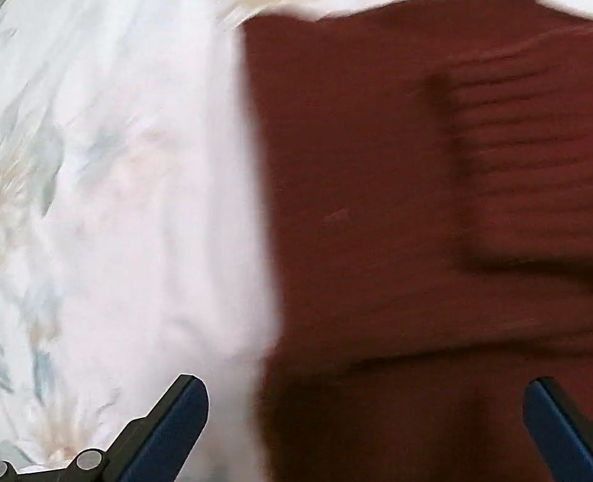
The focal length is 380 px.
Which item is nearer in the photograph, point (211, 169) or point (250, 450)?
point (250, 450)

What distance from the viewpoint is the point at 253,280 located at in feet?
0.53

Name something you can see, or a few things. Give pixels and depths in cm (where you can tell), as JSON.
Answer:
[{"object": "dark red sweater", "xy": [546, 233]}, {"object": "bed", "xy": [81, 159], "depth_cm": 20.9}]

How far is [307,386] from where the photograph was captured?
0.14 m

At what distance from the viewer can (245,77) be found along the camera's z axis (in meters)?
0.18

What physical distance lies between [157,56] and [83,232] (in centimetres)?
12.5

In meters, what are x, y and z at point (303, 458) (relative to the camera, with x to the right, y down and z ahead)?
(0.000, 0.081, 0.126)

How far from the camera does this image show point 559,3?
0.578 feet

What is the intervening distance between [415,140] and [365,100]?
0.03 m

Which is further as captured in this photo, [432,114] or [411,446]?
[432,114]

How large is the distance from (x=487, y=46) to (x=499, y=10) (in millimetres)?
37

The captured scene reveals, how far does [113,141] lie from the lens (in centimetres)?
20.7

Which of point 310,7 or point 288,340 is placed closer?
point 288,340

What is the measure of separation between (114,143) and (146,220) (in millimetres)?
64

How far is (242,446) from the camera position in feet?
0.44

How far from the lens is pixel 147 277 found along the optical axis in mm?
173

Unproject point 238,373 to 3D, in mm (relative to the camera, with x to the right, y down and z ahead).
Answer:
(-25, 52, 146)

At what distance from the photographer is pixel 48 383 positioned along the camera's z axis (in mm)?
167
